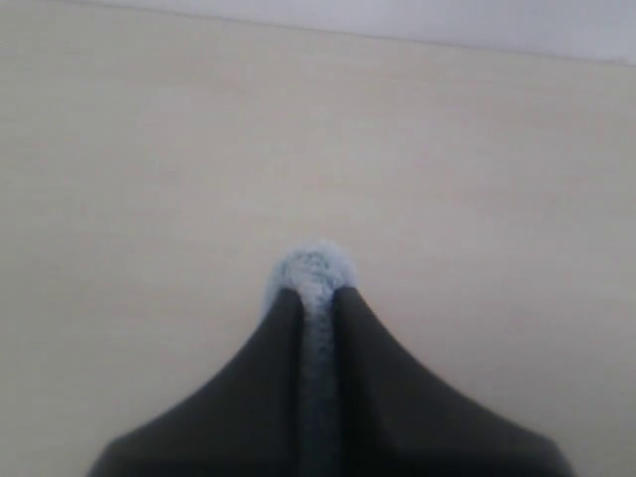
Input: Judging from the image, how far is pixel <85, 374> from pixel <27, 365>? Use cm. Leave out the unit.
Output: 3.3
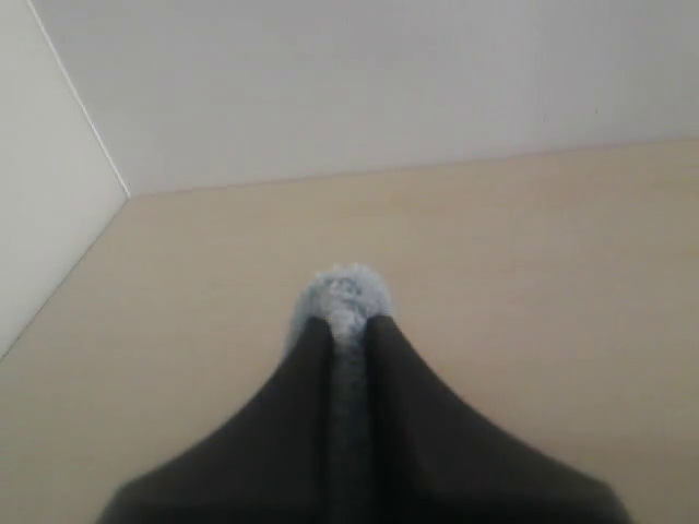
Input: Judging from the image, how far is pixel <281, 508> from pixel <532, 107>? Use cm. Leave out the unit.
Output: 61.6
